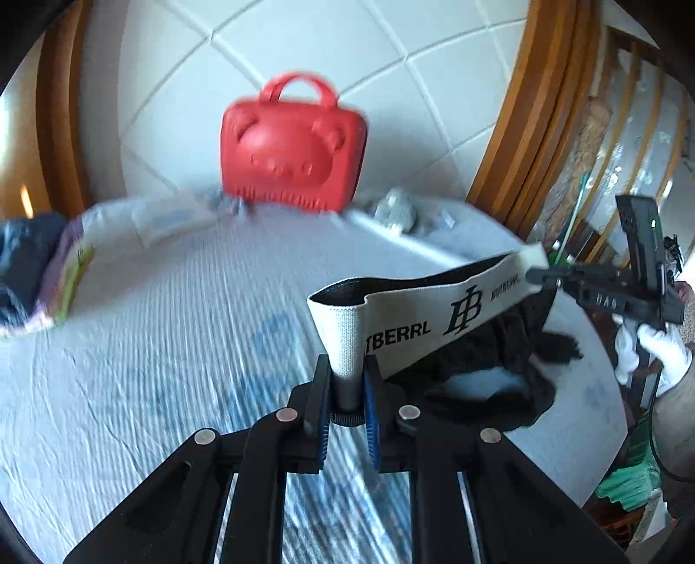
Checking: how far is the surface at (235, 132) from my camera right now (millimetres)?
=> Around 422 mm.
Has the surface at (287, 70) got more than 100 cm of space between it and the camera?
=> no
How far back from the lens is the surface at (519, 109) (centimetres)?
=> About 69.8 cm from the camera.
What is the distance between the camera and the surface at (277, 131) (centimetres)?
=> I'd say 42.0 cm.
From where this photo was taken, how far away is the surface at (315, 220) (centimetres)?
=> It's about 54.2 cm away.
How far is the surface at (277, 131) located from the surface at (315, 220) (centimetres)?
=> approx 20.3 cm
